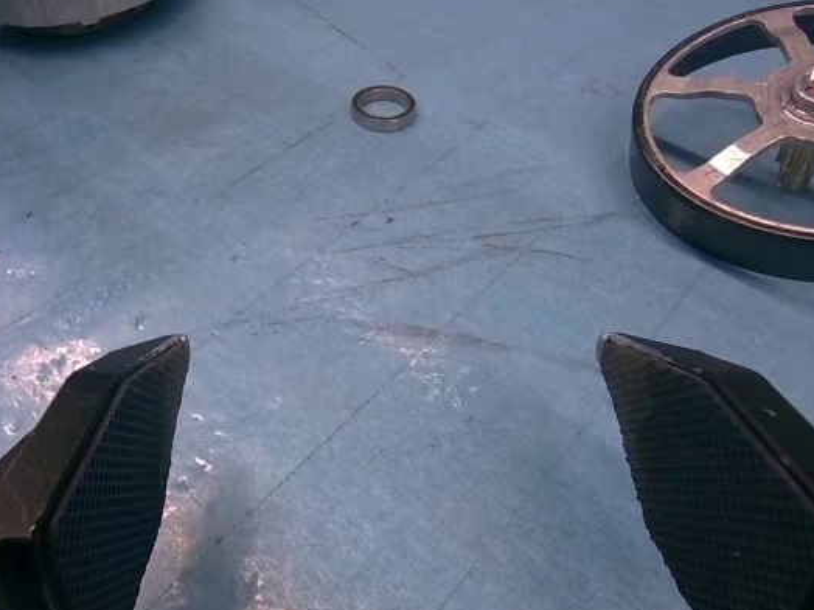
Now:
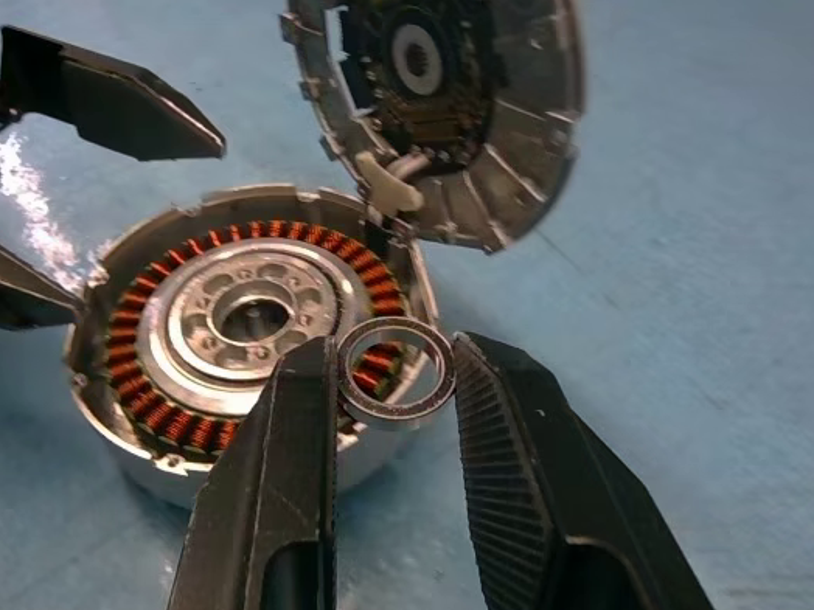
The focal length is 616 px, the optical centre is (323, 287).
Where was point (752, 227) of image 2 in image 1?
[493, 4]
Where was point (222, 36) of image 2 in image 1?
out of view
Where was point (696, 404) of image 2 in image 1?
[442, 114]
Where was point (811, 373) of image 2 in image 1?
[529, 86]
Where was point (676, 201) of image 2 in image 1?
out of view
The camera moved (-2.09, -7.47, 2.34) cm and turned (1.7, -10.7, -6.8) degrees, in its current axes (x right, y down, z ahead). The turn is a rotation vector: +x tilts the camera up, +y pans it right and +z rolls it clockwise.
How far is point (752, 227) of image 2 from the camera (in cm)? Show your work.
In image 1: (493, 4)
Lens distortion: small
With the camera's turn undone = (493, 4) rotated by (-1.7, 10.7, 6.8) degrees = (656, 35)
Shift in y = 35 - 227 = -192 px
Pixels from centre = 35 - 287 = -252 px
Depth = (focal length * move down - pixels from centre * move ahead) / shift = (616 * (-7.47) - (-252) * 2.34) / (-192) = (-4601.52 - (-589.68)) / (-192) = -4011.84 / (-192) = 20.9 cm
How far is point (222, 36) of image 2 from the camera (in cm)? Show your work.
In image 1: out of view, so can't triangulate
Depth ~ 32.5 cm
